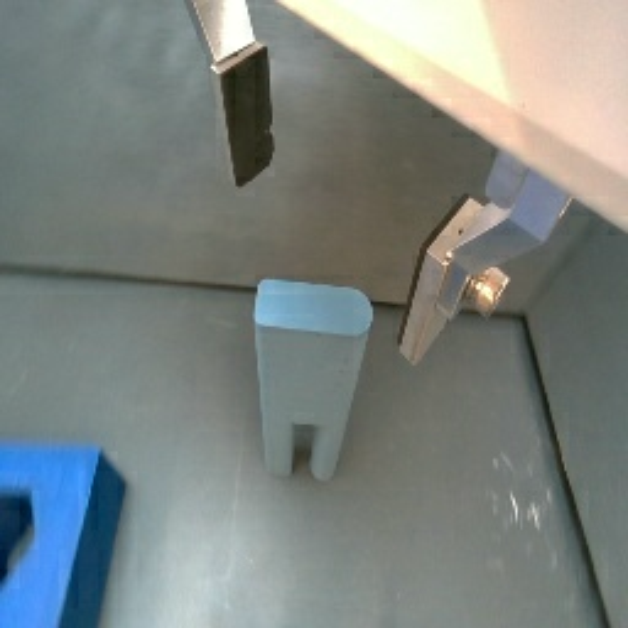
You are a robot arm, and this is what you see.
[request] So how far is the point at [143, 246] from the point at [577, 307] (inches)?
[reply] Approximately 15 in
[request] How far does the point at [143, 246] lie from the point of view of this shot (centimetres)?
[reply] Approximately 35 cm
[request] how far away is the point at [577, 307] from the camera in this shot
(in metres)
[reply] Approximately 0.32 m
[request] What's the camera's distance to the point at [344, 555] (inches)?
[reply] Approximately 10 in
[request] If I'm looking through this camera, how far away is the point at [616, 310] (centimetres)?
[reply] Approximately 30 cm
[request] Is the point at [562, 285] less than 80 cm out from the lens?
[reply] Yes
